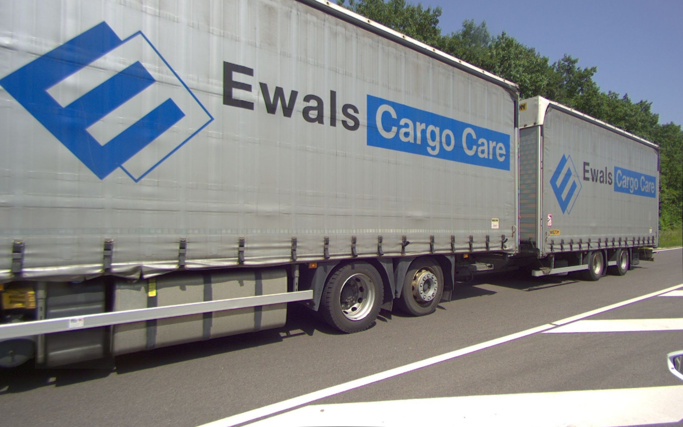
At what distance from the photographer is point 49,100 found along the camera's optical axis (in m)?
2.80

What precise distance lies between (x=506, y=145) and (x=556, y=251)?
10.6 ft

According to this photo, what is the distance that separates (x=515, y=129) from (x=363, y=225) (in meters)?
4.11

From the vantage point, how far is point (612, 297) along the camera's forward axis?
21.7ft

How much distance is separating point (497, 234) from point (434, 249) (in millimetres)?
1812

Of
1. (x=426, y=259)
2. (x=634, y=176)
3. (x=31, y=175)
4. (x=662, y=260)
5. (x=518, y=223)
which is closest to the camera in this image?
(x=31, y=175)

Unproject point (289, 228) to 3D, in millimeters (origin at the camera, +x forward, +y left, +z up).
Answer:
(4152, 649, -138)

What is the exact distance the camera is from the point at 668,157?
40396mm

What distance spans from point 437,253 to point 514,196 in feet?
7.60

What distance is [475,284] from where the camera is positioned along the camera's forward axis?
769 centimetres

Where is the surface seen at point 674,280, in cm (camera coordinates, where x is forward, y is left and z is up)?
(859, -811, -152)

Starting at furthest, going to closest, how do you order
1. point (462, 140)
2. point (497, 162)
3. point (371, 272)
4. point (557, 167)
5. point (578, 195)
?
point (578, 195)
point (557, 167)
point (497, 162)
point (462, 140)
point (371, 272)

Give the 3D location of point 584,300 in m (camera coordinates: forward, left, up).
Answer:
(6.43, -4.42, -1.48)

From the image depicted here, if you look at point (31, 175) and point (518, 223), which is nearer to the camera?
point (31, 175)

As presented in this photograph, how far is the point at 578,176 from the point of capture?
8.57m

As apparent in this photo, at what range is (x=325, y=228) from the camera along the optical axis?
446 cm

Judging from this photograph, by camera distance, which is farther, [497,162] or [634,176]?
[634,176]

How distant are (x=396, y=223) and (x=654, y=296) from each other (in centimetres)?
584

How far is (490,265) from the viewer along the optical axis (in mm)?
8271

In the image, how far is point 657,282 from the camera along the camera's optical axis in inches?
326

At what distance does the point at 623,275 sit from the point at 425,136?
7860 millimetres

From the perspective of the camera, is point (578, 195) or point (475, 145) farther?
point (578, 195)

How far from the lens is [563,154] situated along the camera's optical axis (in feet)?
26.2
